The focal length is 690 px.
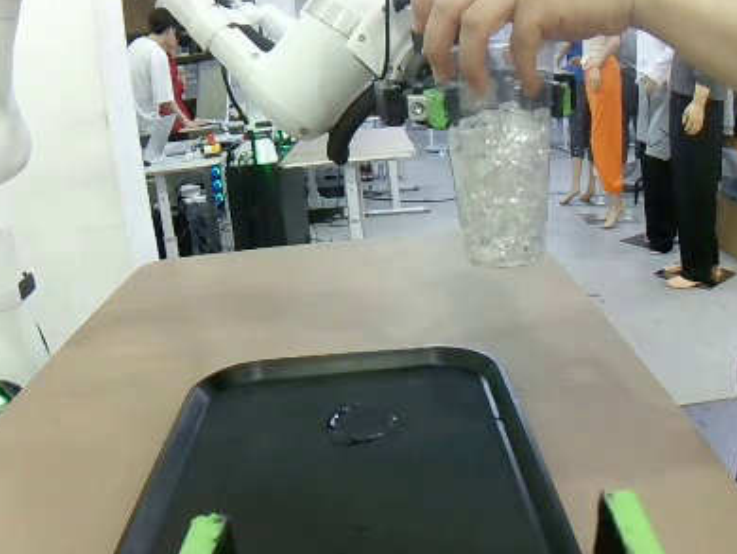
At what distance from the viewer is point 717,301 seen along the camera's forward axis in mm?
2992

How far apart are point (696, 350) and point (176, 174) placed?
2405 millimetres

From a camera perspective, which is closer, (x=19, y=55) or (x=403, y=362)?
(x=403, y=362)

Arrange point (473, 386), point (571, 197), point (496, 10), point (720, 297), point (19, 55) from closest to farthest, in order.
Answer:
point (496, 10) < point (473, 386) < point (19, 55) < point (720, 297) < point (571, 197)

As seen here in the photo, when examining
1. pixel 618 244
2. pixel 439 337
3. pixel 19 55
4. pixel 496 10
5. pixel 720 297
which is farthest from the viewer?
pixel 618 244

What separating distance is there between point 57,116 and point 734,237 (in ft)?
11.31

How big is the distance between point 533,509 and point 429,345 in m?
0.21

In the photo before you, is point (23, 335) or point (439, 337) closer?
point (439, 337)

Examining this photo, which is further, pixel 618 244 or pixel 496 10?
pixel 618 244

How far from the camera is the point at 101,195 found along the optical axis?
6.279ft

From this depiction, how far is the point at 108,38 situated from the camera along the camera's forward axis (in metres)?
1.83

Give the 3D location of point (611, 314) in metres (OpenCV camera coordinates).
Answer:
(1.109, 0.166, 3.012)

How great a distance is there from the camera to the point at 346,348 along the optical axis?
2.061 ft

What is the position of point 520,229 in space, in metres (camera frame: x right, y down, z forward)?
(0.103, -0.032, 0.458)

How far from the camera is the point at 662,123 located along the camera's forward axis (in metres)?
3.57

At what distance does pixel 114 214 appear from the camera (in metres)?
1.94

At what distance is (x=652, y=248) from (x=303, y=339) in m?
3.60

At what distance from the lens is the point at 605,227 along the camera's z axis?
431.7 cm

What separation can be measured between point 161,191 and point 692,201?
102.18 inches

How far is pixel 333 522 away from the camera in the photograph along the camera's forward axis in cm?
38.3

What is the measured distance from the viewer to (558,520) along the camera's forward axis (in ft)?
1.16

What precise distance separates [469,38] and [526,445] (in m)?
0.25

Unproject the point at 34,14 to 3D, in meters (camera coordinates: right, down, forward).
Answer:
(-0.946, -0.761, 1.717)
